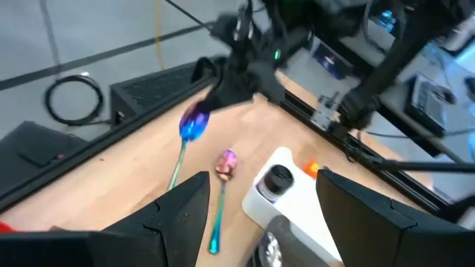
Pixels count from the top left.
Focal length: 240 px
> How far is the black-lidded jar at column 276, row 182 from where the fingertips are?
Approx. 0.276 m
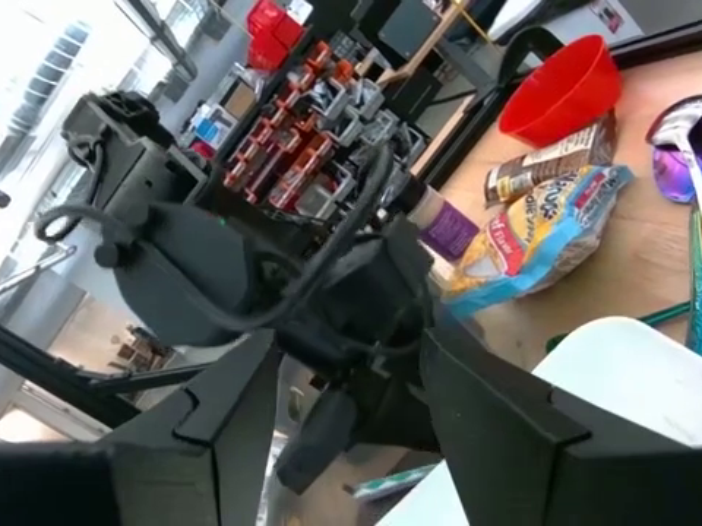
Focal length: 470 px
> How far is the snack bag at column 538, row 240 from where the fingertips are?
Approx. 0.250 m
